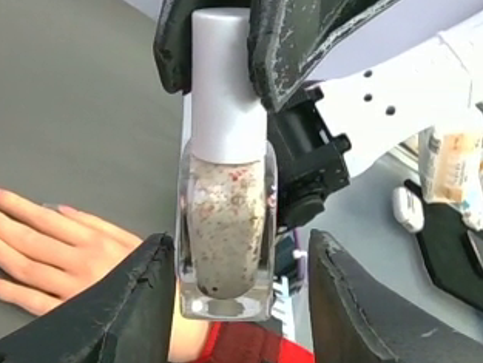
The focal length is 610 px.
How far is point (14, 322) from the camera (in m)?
0.373
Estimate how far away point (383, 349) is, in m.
0.079
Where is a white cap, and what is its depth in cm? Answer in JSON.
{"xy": [229, 113], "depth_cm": 12.0}
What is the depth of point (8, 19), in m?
0.529
